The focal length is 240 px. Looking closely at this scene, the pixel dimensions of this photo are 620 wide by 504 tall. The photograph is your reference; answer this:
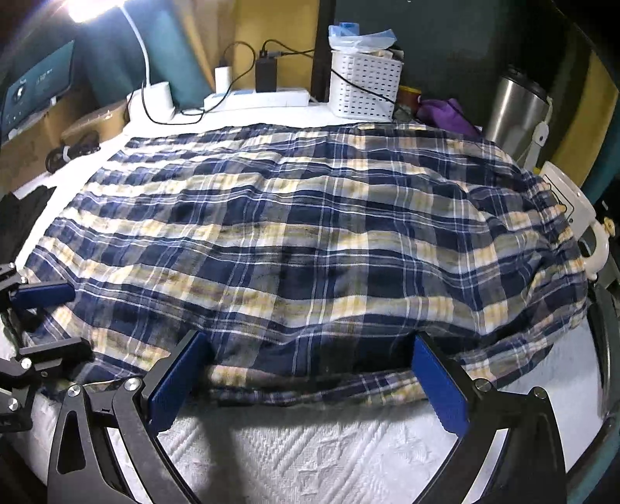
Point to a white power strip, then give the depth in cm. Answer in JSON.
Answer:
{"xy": [264, 99], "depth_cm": 33.4}

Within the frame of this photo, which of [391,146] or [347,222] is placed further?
[391,146]

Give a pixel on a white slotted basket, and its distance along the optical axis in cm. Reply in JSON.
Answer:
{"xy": [363, 96], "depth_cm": 28.7}

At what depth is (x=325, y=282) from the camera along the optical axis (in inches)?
4.76

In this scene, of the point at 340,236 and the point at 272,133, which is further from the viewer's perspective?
the point at 272,133

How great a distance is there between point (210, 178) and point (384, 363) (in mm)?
168

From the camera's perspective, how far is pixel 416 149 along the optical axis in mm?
178

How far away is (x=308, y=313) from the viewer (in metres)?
0.113

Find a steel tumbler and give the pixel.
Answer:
(515,109)

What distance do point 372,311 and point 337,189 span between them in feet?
0.273

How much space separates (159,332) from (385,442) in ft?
0.403

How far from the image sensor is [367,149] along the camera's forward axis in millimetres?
184

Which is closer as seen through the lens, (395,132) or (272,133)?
(395,132)

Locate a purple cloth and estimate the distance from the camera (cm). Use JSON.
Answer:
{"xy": [446, 114], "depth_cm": 27.6}

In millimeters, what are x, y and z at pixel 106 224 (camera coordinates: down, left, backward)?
(-34, 170, -146)

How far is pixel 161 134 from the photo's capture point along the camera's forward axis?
0.279 metres

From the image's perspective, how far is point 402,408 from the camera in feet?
0.313

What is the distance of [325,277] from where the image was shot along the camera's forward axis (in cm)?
12.2

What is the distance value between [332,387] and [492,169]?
0.203 meters

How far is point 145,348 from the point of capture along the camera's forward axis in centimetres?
9.4

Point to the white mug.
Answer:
(581, 217)

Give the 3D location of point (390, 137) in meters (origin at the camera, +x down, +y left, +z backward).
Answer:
(-0.114, -0.074, -0.184)
